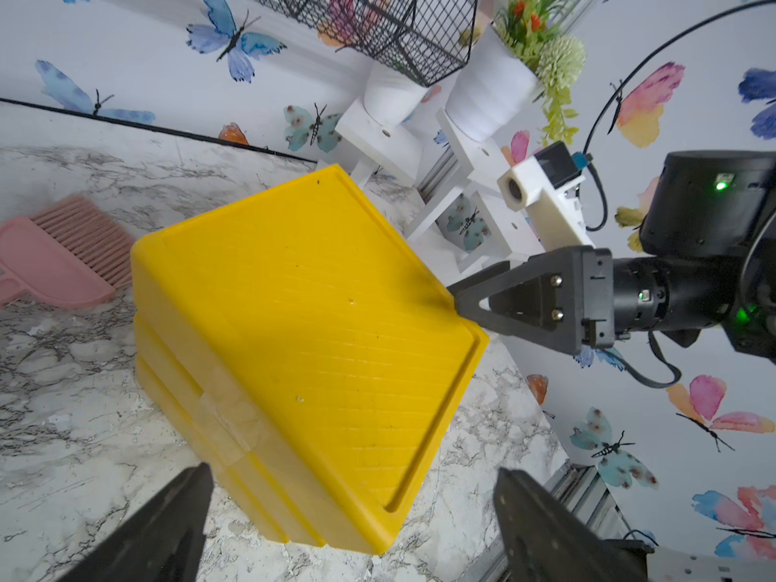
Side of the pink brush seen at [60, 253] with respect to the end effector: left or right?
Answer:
left
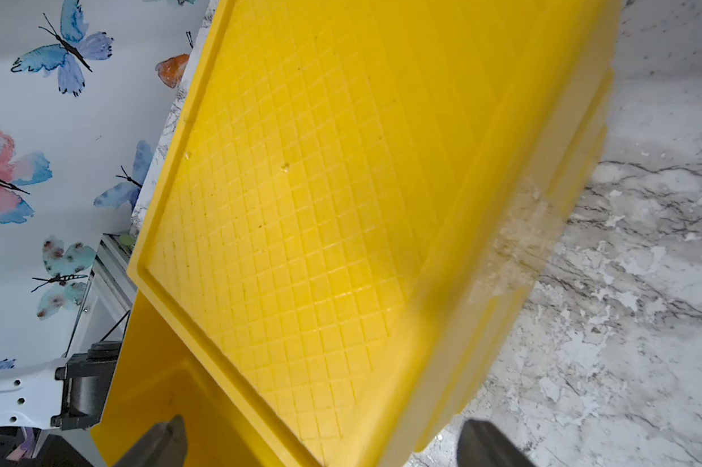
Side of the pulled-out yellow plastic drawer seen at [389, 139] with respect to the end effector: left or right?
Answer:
right
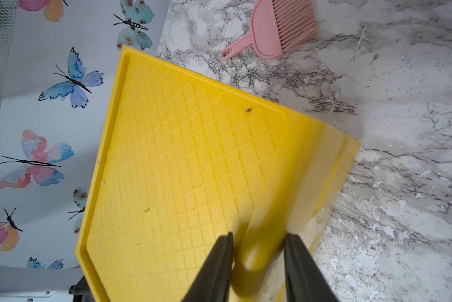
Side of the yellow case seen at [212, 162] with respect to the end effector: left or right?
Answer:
left
